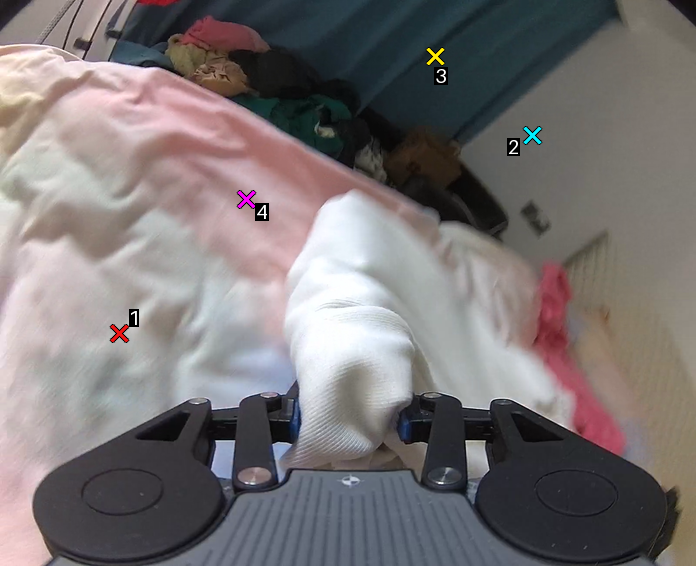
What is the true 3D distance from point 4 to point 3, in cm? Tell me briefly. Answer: Measured point to point, point 4 and point 3 are 142.7 cm apart.
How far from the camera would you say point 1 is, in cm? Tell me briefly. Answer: Point 1 lies at roughly 12.6 cm from the camera.
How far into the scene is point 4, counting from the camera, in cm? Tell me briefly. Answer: The distance from the camera to point 4 is 22.0 cm.
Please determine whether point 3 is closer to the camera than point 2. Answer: yes
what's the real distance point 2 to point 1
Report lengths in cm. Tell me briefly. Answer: The segment joining point 2 and point 1 has a length of 181.8 cm.
